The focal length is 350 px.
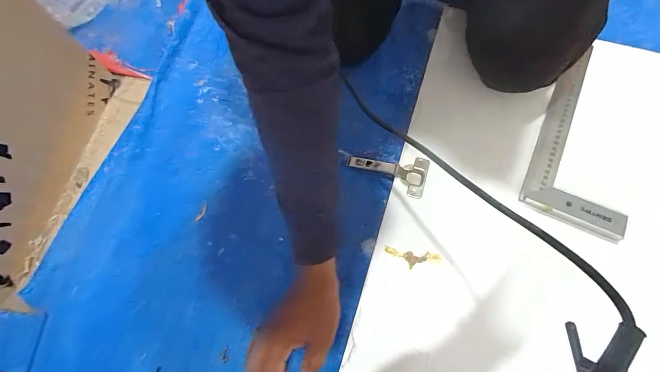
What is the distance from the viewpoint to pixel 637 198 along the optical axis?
47.0 centimetres

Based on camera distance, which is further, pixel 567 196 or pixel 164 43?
pixel 164 43

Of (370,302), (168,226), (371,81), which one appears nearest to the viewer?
(370,302)

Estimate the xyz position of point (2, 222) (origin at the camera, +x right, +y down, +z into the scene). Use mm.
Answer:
(-429, 48, 455)

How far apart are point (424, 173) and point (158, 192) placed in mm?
399

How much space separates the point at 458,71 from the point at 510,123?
0.119 m

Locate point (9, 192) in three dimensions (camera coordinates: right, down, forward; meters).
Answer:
(-0.421, 0.009, 0.456)

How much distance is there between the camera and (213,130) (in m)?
0.562

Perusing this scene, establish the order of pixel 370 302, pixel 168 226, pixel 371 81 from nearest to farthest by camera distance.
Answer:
pixel 370 302 → pixel 168 226 → pixel 371 81

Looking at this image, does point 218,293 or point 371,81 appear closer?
point 218,293

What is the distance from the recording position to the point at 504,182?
49.6 cm

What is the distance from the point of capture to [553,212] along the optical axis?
46.6cm

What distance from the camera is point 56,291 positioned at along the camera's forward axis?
47.5 centimetres

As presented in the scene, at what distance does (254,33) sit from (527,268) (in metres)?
0.418

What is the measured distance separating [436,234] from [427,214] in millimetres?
30

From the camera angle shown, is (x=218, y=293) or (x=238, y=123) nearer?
(x=218, y=293)

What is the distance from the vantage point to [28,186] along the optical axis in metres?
0.480

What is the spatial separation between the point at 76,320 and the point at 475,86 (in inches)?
26.76

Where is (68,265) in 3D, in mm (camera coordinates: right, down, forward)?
(-367, 111, 487)

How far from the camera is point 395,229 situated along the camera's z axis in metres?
0.481

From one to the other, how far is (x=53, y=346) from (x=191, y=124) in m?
0.357

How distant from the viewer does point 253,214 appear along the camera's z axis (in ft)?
1.680

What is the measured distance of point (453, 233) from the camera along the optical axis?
1.569 feet
